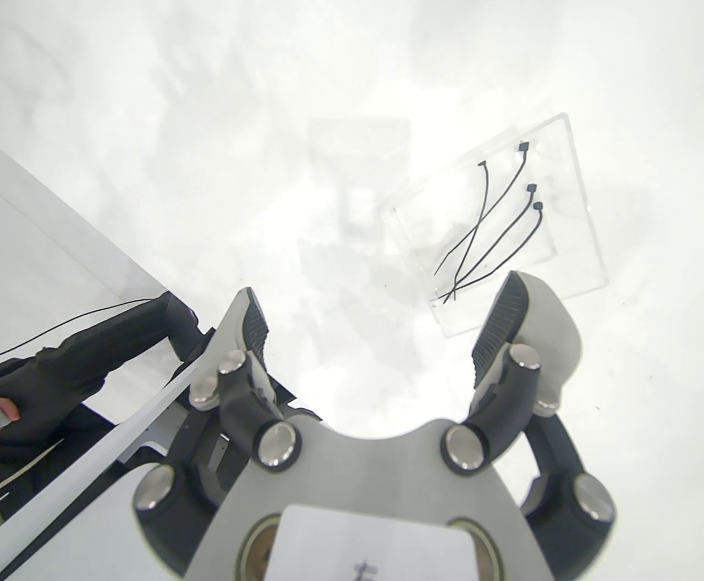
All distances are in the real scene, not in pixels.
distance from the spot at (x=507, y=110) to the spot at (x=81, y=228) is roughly 1.562 m
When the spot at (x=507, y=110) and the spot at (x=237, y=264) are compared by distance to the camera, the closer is the spot at (x=507, y=110).
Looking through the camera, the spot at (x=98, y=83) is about 0.161 m away.
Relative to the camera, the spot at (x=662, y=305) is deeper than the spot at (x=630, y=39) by 0.048 m.
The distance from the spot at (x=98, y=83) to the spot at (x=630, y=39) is 0.314 m.
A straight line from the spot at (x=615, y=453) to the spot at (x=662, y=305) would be 0.158 m long.
